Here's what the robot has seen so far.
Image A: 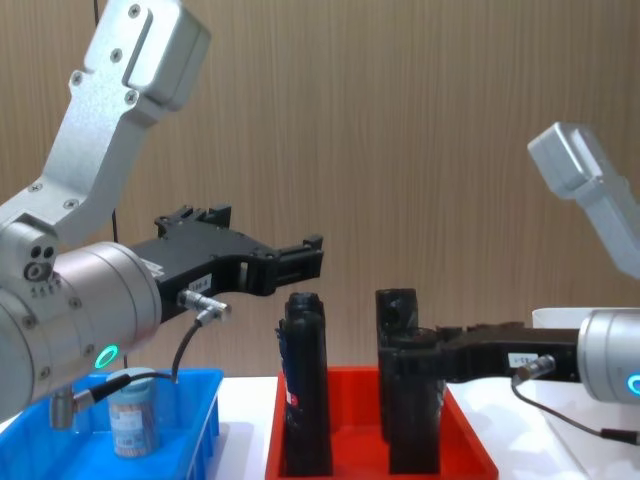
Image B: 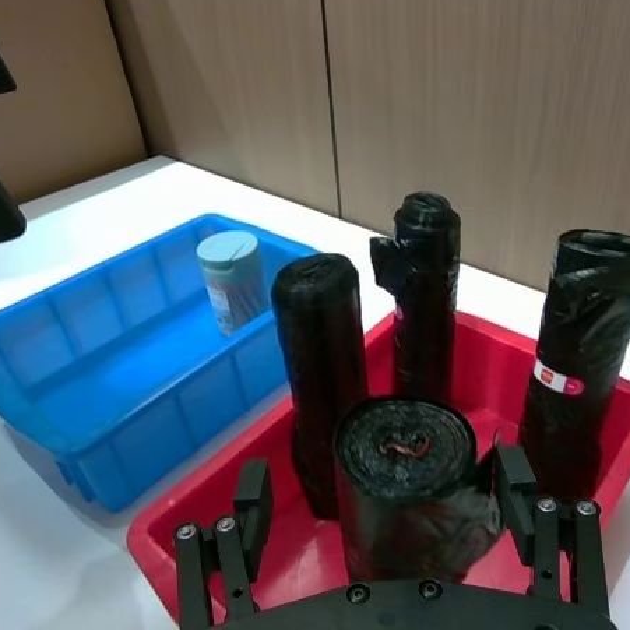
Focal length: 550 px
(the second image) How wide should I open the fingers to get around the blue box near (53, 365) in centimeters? 24.4
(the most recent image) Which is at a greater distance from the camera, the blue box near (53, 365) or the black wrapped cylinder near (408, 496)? blue box
